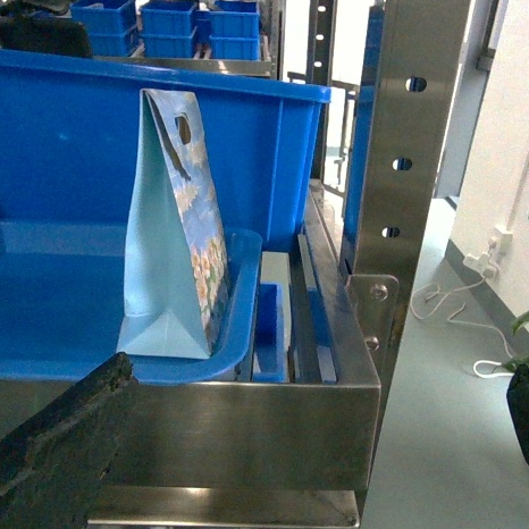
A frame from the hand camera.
(1) Looking at this photo, what's the depth of the blue tray at column 39, row 310? No need to be exact.
Solution: 13 inches
(2) Check whether the gift bag at column 175, row 265 lies right of the TCP. Answer yes or no.
Solution: no
(3) Tell me which way, left or right, the TCP should go for the blue tray at column 39, row 310.
Solution: left
